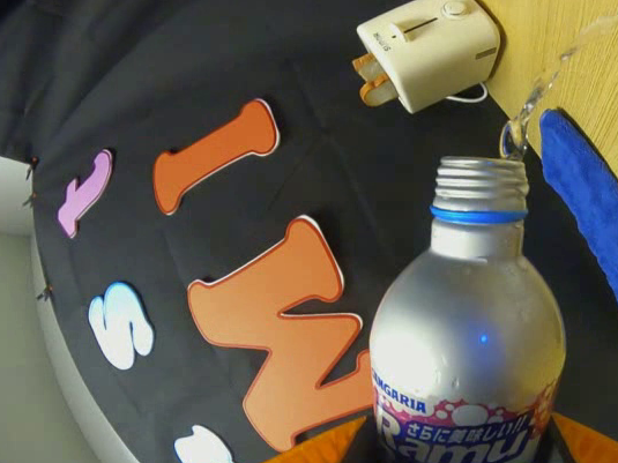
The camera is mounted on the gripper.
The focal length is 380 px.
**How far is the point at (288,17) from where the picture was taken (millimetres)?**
577

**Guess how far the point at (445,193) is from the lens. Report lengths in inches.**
3.6

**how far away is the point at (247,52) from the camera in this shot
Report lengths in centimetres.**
62.1

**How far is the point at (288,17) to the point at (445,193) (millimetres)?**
656

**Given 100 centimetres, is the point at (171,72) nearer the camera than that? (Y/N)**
Y.

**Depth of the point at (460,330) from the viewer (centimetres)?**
7.9

